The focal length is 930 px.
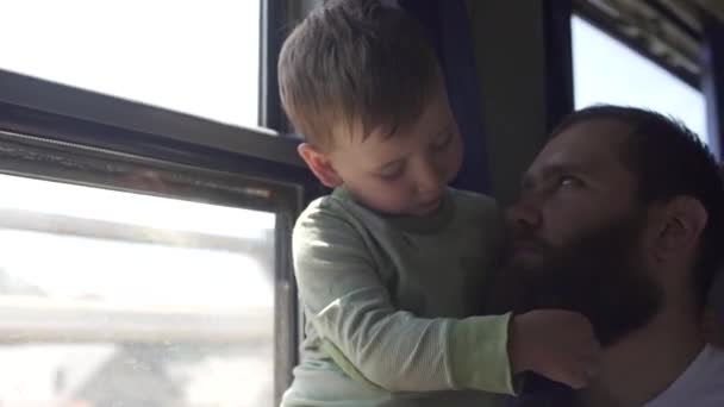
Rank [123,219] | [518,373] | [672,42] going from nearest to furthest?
[518,373], [123,219], [672,42]

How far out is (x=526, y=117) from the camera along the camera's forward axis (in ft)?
5.37

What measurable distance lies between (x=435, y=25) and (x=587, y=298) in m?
0.47

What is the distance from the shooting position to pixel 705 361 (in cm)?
114

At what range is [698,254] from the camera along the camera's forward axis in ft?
4.01

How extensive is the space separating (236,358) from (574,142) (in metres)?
0.53

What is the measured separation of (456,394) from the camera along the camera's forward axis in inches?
37.7

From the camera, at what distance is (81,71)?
1.09 meters

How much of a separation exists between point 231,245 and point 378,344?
1.37 feet

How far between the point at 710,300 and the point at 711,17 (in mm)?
1755

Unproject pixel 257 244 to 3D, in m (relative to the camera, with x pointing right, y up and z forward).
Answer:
(-0.14, -0.06, 1.25)

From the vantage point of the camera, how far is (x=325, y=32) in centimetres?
96

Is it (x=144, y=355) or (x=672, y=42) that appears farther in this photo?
(x=672, y=42)

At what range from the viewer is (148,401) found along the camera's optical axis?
43.3 inches

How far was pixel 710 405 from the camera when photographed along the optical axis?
107 cm

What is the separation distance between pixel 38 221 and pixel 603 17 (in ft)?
5.40

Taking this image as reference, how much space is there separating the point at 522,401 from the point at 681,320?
24 centimetres

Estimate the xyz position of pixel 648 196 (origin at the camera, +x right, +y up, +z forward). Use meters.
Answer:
(0.37, 0.01, 1.19)

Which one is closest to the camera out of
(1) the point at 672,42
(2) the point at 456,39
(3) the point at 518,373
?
(3) the point at 518,373

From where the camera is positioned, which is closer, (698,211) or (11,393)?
(11,393)

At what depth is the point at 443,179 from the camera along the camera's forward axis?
98 centimetres

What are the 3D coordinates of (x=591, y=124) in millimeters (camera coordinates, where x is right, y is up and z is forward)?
(308, 107, 1245)

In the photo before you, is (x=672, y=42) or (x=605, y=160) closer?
(x=605, y=160)
